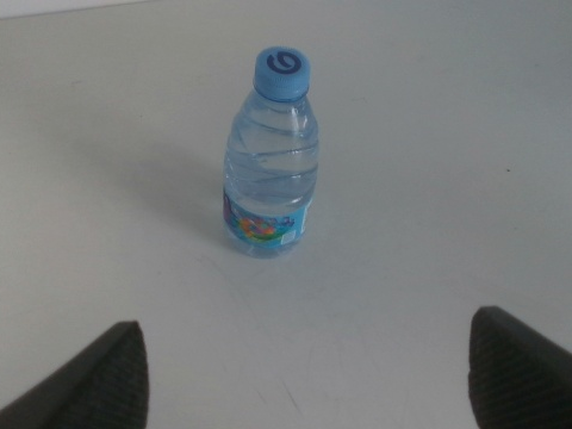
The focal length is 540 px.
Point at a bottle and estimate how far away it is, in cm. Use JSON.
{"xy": [271, 153], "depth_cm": 32.1}
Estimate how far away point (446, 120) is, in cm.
53.2
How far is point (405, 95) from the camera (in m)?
0.55
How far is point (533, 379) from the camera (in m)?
0.09
